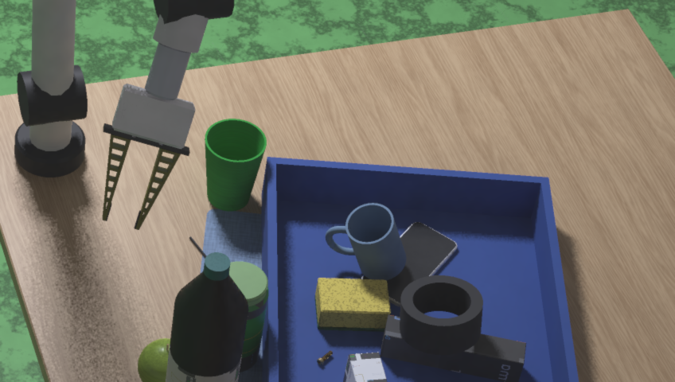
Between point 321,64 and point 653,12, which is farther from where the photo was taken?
point 653,12

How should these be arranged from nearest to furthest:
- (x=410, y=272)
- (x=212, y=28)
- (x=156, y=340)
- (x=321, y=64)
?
1. (x=156, y=340)
2. (x=410, y=272)
3. (x=321, y=64)
4. (x=212, y=28)

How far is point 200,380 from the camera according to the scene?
2394 millimetres

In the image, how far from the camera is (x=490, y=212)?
9.372ft

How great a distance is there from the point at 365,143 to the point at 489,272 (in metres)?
0.29

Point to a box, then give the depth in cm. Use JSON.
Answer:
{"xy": [470, 361], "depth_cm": 262.8}

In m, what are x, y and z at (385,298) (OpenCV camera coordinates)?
(0.064, 0.143, 2.670)

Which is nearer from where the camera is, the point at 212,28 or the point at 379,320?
the point at 379,320

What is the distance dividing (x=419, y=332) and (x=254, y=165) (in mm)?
350

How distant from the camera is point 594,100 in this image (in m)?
3.07

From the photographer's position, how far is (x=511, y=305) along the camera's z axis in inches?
108.04

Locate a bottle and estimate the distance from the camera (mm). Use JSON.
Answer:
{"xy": [208, 326], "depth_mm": 2332}

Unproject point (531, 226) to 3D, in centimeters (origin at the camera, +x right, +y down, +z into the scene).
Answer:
(27.7, 5.1, 285.6)

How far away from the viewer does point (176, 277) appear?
2703 millimetres

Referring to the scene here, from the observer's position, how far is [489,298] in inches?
108.19

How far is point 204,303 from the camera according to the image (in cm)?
232.5

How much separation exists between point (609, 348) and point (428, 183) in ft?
1.13

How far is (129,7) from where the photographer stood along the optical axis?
4129 millimetres

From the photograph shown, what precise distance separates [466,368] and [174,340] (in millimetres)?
449
